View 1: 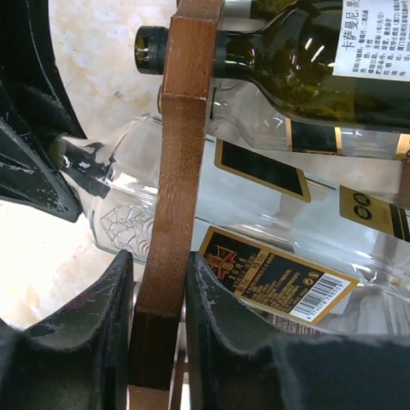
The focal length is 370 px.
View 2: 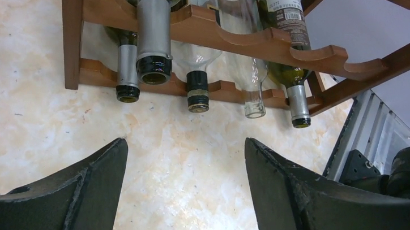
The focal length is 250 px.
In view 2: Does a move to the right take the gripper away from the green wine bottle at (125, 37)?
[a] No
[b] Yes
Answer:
[b]
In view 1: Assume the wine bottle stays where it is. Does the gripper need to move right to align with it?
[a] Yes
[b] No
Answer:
[a]
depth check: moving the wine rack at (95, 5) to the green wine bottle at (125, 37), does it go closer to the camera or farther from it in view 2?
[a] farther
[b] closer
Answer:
[a]
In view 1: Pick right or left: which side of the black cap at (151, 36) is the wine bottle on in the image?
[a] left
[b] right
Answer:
[b]
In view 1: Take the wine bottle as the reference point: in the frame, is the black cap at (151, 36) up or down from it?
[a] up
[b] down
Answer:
[a]
